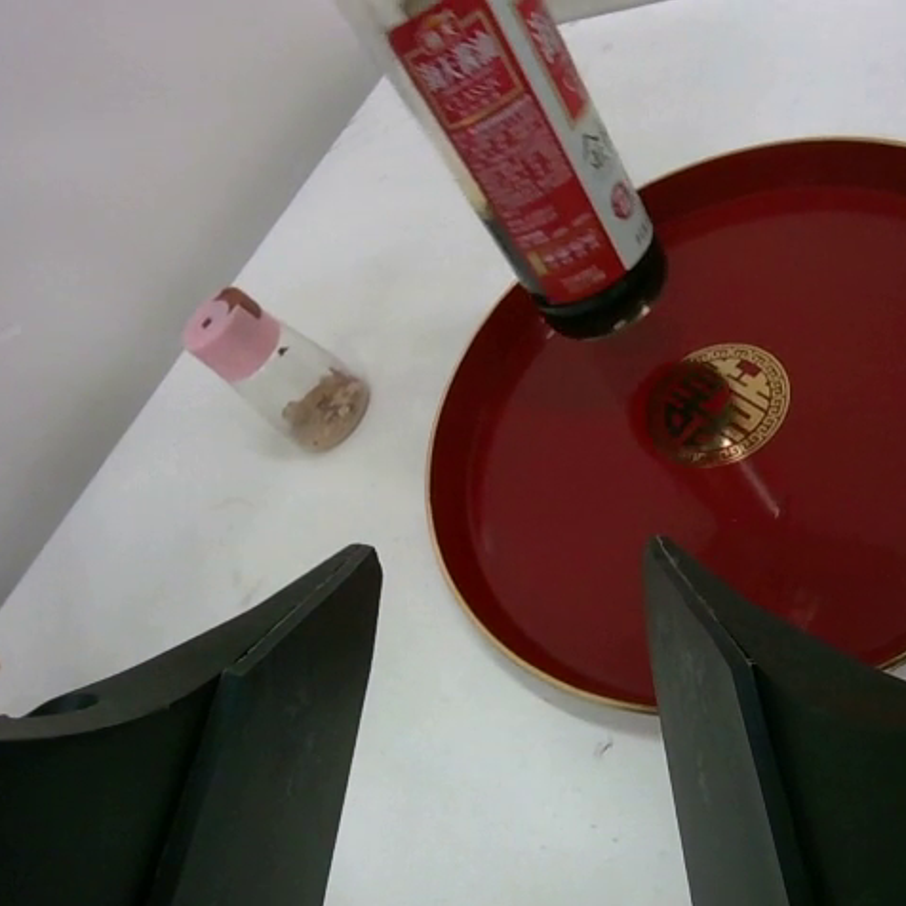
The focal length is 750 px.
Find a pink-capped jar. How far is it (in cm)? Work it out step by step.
Location: (284, 375)
Edges: (200, 307), (353, 429)
Size in pixels = √((353 - 200)² + (429 - 307)²) = 196 px
Physical size ≈ 11.7 cm
Distance = focal length × physical size / size in pixels = 750 × 11.7 / 196 = 44.8 cm
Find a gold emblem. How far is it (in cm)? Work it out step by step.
Location: (718, 404)
Edges: (649, 405), (787, 405)
Size in pixels = 787 - 649 = 138 px
Physical size ≈ 6.7 cm
Distance = focal length × physical size / size in pixels = 750 × 6.7 / 138 = 36.4 cm
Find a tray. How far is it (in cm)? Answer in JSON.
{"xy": [855, 404], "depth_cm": 32.0}
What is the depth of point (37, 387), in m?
0.66
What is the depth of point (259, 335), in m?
0.44
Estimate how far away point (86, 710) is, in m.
0.07
